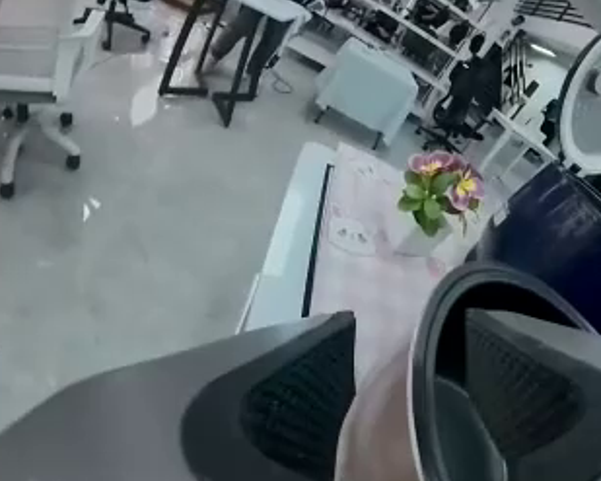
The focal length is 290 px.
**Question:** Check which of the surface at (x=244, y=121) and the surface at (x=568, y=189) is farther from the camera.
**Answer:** The surface at (x=244, y=121) is deeper.

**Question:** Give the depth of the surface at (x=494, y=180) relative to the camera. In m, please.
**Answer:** 3.10 metres, roughly.

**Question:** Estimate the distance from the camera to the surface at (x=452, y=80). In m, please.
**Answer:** 2.41 metres or so.

